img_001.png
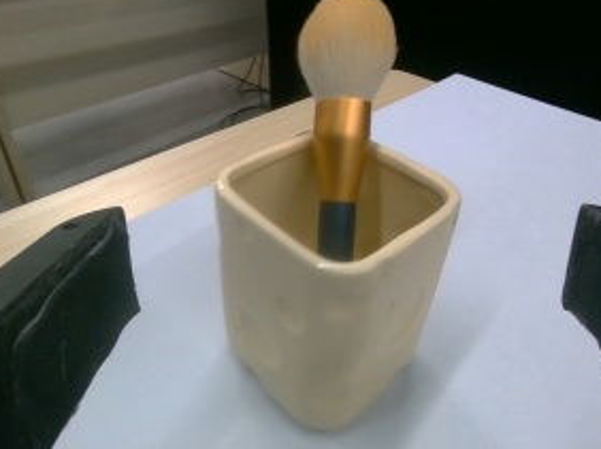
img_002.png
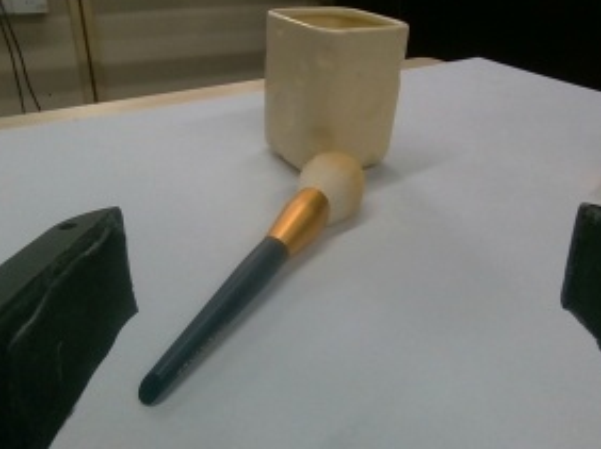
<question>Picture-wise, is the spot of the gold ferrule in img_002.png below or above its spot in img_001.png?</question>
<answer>Below.</answer>
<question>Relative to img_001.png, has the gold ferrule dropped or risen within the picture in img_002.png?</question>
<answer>Dropped.</answer>
